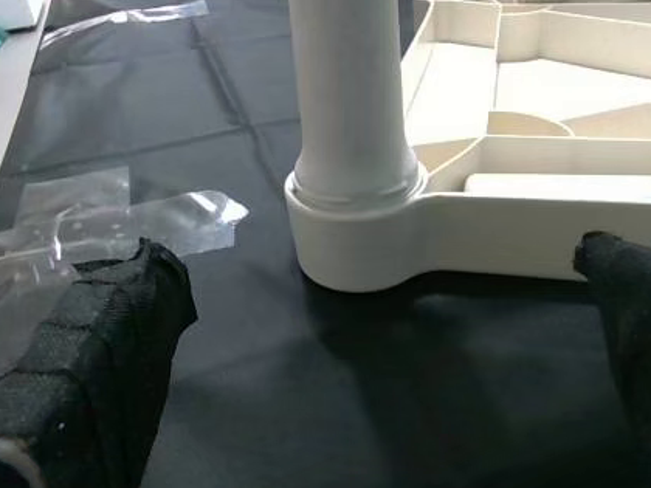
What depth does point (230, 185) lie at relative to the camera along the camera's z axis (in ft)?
1.06

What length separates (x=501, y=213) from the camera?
22.1 cm

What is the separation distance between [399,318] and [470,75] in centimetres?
22.9

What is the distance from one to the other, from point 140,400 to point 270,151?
0.924 feet

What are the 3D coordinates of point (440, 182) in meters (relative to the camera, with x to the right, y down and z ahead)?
(0.044, -0.024, 0.242)

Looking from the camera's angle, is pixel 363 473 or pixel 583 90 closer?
pixel 363 473

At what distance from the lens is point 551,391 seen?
19.4 cm

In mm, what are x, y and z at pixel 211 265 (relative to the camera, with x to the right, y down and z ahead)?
(-47, 9, 264)

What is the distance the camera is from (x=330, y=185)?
8.68 inches

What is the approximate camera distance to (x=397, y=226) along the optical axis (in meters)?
0.23

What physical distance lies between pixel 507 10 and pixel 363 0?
0.29 m

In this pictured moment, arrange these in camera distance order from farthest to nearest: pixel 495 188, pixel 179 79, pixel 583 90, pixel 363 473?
pixel 179 79, pixel 583 90, pixel 495 188, pixel 363 473

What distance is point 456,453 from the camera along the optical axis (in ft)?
0.59

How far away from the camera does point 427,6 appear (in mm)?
456

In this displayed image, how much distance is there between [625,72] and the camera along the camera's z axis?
15.78 inches

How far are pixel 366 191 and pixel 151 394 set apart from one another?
0.470ft

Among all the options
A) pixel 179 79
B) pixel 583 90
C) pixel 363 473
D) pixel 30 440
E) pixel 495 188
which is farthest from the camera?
pixel 179 79

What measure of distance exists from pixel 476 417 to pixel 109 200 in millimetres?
215

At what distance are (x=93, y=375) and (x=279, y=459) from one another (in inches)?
4.82

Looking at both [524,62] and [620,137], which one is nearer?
[620,137]

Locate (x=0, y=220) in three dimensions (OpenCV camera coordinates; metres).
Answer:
(-0.159, -0.011, 0.312)

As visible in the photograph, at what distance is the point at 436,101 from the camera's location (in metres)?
0.37

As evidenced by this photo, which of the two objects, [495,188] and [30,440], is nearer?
[30,440]
